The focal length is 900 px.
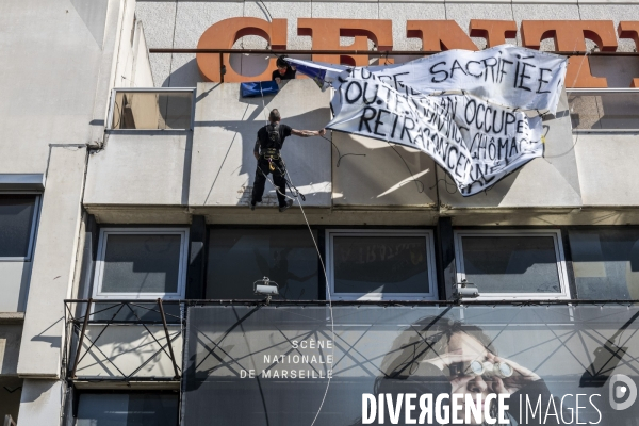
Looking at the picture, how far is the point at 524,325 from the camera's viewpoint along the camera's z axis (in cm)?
1282

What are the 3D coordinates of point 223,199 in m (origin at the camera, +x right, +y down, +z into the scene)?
(-1.57, -0.22, 14.67)

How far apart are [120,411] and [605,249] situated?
8.44m

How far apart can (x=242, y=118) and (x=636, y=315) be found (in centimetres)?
702

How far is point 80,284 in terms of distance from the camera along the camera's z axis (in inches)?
563

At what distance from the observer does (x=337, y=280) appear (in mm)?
14906

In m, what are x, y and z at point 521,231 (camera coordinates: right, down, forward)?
(3.47, 0.32, 15.47)

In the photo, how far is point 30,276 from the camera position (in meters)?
14.0

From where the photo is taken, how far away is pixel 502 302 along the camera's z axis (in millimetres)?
12781

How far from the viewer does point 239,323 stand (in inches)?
499

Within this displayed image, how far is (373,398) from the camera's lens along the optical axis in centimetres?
1233

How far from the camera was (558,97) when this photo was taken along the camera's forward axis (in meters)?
15.2

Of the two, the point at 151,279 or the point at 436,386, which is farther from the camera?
the point at 151,279

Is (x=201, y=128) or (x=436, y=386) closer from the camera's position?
(x=436, y=386)

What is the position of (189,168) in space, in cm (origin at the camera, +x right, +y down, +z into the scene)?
(-217, -73, 1496)

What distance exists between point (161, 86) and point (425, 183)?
6.93 metres

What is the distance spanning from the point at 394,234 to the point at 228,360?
165 inches

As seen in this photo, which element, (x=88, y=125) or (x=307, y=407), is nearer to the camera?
(x=307, y=407)

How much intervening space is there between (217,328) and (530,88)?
673cm

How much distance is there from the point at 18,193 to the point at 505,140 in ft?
26.3

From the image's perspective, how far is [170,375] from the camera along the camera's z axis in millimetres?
13625
